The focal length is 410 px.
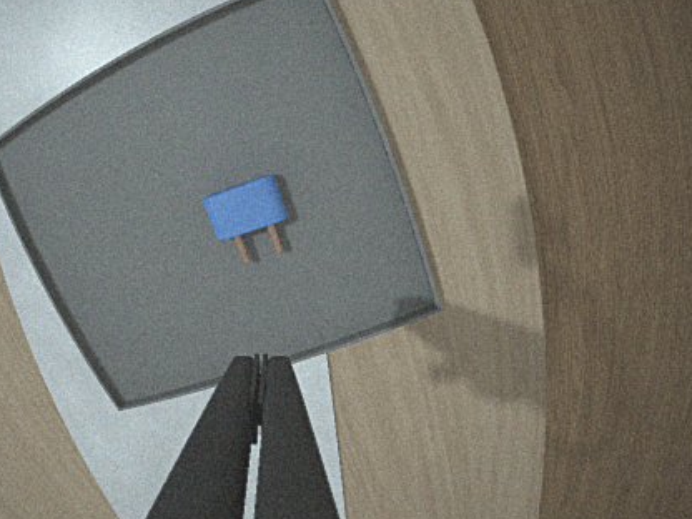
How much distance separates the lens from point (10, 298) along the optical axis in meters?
0.23

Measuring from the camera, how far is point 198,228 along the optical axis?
21.8 cm

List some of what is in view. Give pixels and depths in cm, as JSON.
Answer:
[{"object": "tray", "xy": [193, 138], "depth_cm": 20.2}, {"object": "charger", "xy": [247, 212], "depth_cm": 20.4}]

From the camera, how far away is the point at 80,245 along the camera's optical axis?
0.21 m

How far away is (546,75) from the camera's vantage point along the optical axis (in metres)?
1.08

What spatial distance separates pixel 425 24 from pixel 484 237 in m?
0.13

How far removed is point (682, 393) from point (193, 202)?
249.1 centimetres

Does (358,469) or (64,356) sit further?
(358,469)

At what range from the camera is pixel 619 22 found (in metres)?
1.04

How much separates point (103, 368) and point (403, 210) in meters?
0.22

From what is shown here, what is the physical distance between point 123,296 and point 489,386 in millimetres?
257

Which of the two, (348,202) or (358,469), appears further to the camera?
(358,469)

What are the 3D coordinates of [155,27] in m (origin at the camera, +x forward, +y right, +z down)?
(0.182, -0.100, -0.127)

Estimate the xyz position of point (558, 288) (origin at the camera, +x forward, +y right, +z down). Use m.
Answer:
(1.312, 0.742, 0.104)

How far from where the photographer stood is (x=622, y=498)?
1872mm

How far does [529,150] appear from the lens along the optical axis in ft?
3.77

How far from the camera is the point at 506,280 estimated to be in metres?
0.25
